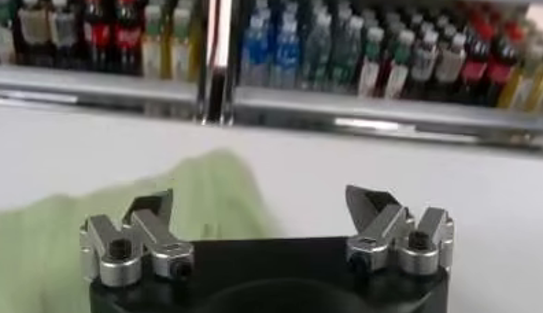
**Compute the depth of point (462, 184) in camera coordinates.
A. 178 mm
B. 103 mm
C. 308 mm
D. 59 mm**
C

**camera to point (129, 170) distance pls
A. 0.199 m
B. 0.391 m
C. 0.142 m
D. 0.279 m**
D

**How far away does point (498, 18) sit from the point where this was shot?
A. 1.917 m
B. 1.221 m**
B

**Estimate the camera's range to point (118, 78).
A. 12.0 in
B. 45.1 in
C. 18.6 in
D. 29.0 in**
B

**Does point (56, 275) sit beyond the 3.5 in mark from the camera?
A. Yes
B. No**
A

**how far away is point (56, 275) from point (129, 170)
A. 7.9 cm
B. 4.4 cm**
A

